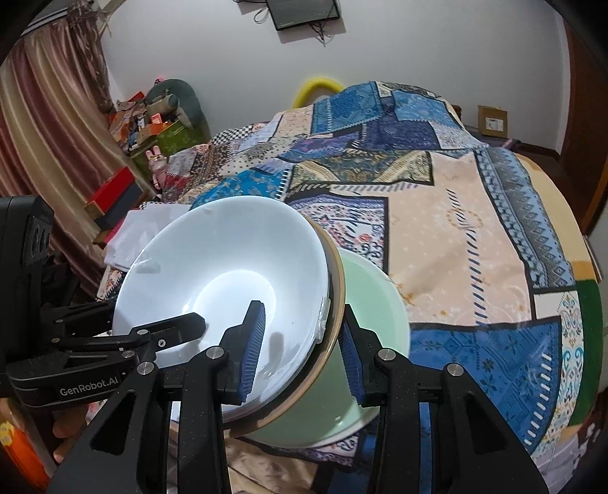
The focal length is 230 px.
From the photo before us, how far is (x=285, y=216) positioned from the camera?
14.4 centimetres

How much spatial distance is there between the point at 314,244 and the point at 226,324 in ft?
0.28

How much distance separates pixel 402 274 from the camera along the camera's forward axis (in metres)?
0.22

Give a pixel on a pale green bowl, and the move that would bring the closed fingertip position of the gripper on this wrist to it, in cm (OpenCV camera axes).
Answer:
(375, 304), offset (6.5, 0.7, 6.0)

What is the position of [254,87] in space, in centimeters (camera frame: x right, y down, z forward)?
(-29.8, -113.5, 131.2)

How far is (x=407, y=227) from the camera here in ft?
0.85

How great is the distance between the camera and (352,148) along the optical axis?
0.45m

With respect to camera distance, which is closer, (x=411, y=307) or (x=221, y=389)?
(x=221, y=389)

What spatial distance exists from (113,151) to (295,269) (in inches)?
73.92

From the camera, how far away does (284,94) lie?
1337 millimetres

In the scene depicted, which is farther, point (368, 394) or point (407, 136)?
point (407, 136)

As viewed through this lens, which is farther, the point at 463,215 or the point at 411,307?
the point at 463,215

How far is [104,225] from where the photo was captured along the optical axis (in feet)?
2.75

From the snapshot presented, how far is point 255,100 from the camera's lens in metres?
1.39

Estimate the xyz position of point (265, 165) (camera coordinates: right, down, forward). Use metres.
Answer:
(-0.067, -0.181, 0.460)

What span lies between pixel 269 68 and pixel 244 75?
0.18m

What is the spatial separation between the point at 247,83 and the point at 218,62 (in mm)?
282

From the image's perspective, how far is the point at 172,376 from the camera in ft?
0.22
